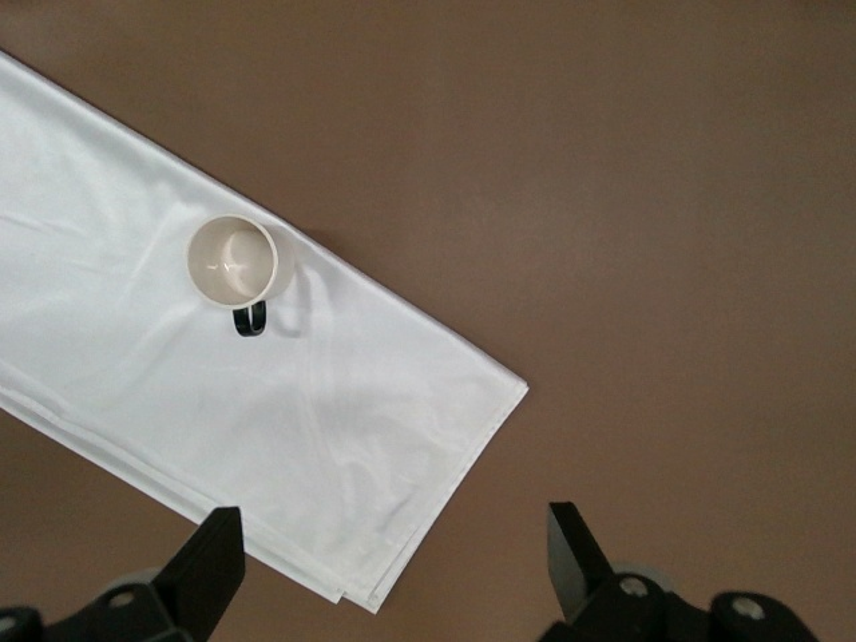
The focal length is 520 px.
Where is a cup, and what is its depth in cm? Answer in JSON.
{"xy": [238, 257], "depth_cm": 59.6}
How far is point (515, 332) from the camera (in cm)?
60.4
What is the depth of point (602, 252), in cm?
59.7
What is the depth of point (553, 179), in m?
0.59
